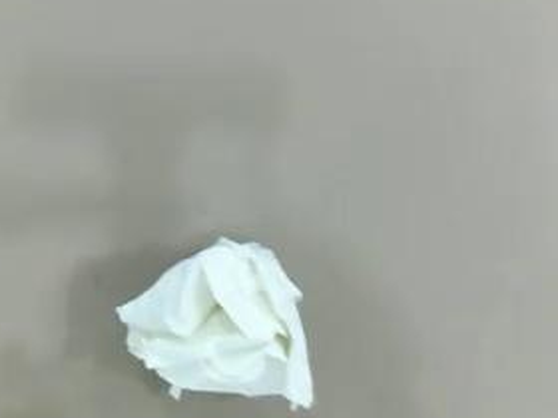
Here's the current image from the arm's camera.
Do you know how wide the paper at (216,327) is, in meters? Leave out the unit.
0.049
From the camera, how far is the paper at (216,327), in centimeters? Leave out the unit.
19.8
